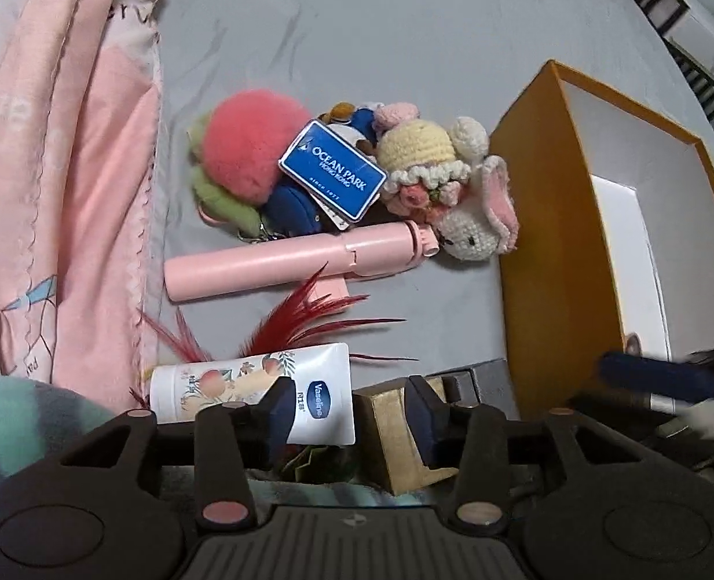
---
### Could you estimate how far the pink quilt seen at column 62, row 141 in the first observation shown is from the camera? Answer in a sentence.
The camera is 19.4 cm from the pink quilt seen at column 62, row 141 in the first observation shown.

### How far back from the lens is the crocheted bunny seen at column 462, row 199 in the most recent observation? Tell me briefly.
27.5 cm from the camera.

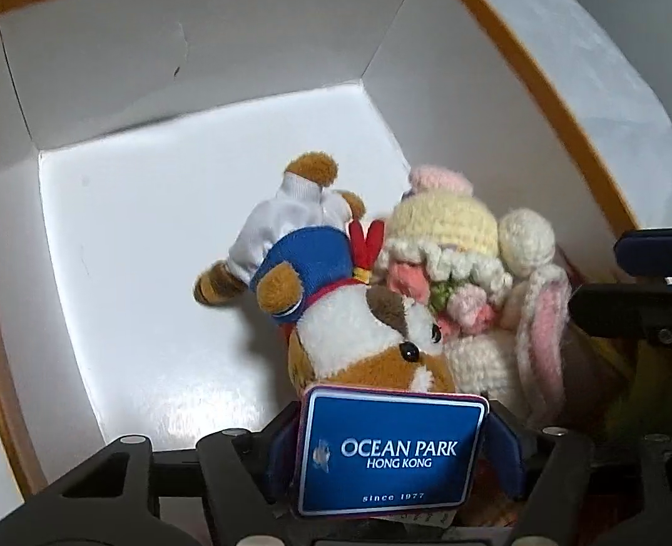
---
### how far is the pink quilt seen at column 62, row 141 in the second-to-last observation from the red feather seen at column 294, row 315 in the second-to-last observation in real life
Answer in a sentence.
It comes to 17.2 cm.

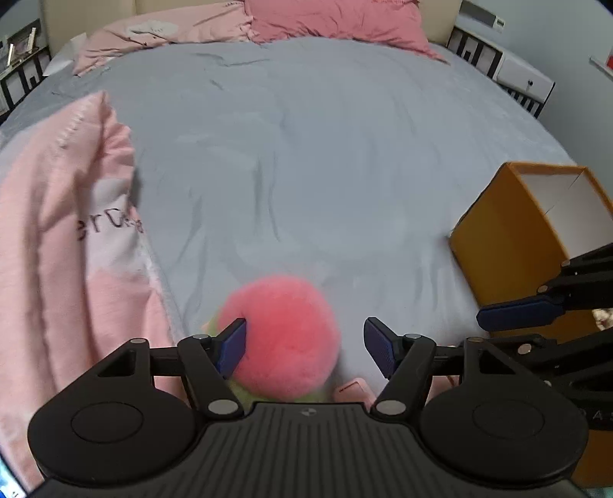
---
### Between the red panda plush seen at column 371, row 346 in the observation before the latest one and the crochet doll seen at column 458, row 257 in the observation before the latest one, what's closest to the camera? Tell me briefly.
Closer: the red panda plush

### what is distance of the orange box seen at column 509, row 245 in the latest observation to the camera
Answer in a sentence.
I'd estimate 18.9 cm.

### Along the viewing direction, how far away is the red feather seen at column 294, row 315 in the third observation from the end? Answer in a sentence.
The red feather seen at column 294, row 315 in the third observation from the end sits about 25.1 cm away.

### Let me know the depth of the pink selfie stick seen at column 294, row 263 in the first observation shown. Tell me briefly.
Estimated at 26.0 cm.

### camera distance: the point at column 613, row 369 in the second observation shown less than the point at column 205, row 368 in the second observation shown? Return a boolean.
True

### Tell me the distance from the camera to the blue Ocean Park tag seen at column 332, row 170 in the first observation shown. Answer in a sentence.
That's 24.9 cm.

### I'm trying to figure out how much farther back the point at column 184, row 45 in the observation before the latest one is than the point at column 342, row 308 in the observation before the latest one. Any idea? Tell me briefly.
About 4.1 cm further away.

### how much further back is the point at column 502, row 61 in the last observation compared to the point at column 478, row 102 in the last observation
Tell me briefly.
20.0 cm farther.

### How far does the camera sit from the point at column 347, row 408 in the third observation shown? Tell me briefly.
6.0 cm.

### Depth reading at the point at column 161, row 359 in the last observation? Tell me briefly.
Maybe 8.5 cm.

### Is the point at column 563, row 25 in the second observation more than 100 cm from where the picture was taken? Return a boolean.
False

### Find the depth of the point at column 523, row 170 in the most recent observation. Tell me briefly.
Roughly 19.1 cm from the viewpoint.

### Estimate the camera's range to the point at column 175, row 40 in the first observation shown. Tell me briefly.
33.6 cm or so.

